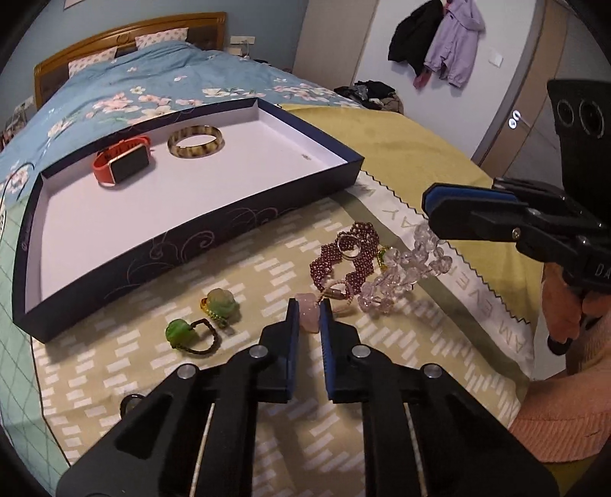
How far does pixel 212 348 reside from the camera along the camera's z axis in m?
0.105

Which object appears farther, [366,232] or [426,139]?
[426,139]

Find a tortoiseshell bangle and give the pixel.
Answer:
(195, 141)

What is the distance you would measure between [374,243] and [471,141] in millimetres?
1569

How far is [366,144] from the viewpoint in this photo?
0.299 metres

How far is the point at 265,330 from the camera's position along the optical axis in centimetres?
9.6

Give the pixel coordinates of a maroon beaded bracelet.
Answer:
(355,256)

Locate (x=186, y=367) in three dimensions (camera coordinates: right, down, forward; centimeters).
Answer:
(-4.2, 4.2, 6.6)

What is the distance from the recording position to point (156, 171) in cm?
17.9

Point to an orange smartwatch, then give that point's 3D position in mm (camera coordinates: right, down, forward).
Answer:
[122, 160], at (-164, -76, 150)

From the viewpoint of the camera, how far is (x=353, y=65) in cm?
155.9

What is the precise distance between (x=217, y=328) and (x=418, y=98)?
5.971ft

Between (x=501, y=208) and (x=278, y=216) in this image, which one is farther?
(x=278, y=216)

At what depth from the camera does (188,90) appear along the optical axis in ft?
2.028

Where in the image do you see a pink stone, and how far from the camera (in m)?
(309,311), 0.128 m

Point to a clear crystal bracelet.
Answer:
(404,267)

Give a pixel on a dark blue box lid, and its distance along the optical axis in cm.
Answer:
(191, 244), 12.6 cm

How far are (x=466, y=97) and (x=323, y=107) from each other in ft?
4.622

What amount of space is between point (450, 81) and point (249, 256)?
1.649m

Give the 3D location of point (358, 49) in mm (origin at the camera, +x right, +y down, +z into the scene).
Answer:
(426, -1662, 1425)

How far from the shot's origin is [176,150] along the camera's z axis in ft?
0.637

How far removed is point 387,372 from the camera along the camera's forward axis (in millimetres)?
65

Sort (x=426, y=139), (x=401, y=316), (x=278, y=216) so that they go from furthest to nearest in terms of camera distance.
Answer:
(x=426, y=139)
(x=278, y=216)
(x=401, y=316)
